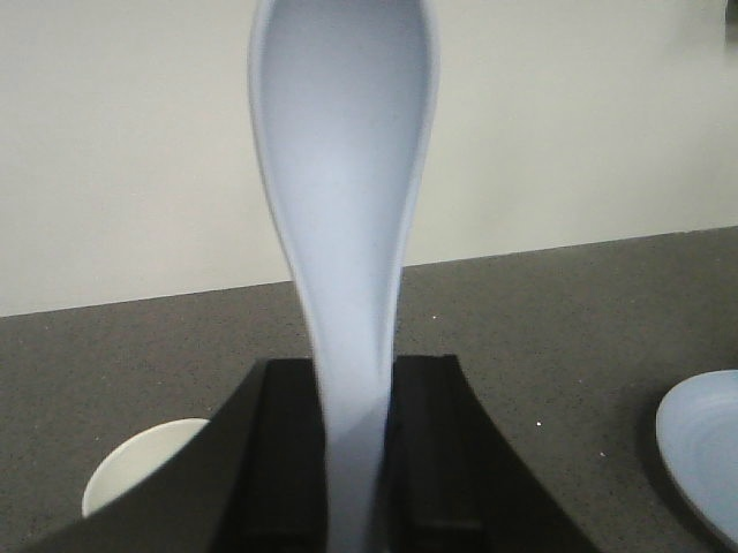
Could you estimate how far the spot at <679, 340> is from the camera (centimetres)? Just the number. 61.0
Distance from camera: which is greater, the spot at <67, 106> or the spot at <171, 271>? spot at <171, 271>
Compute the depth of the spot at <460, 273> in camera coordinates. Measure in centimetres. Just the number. 73.4
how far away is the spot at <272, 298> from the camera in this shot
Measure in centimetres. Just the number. 68.8
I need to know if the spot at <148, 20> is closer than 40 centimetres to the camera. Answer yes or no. No.
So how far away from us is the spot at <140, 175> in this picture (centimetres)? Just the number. 62.1
